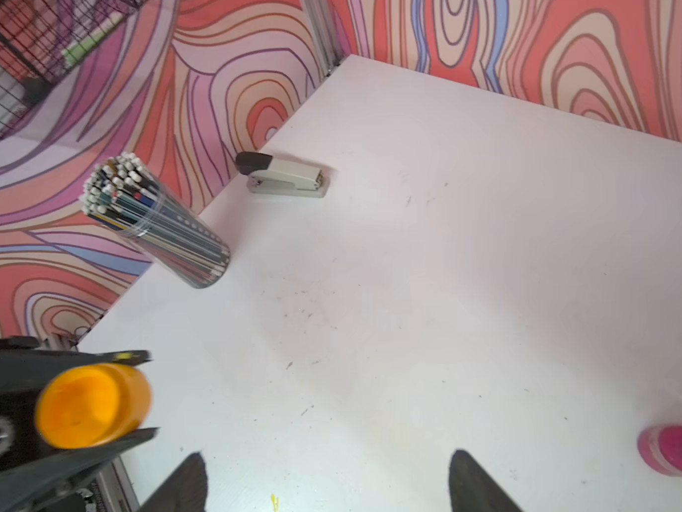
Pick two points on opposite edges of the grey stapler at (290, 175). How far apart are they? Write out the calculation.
Physical size: about 14.4 cm
Edge pixels: (238, 170), (326, 179)
Apparent size = sqrt((326 - 238)^2 + (179 - 170)^2) = 88 px
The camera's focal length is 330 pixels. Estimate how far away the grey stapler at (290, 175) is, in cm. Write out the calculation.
Depth = focal length * physical size / apparent size = 330 * 14.4 / 88 = 54.0 cm
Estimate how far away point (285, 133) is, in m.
0.617
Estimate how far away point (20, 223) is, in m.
0.494
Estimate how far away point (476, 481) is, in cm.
7.9
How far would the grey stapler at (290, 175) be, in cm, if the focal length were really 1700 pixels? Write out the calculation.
Depth = focal length * physical size / apparent size = 1700 * 14.4 / 88 = 278.2 cm
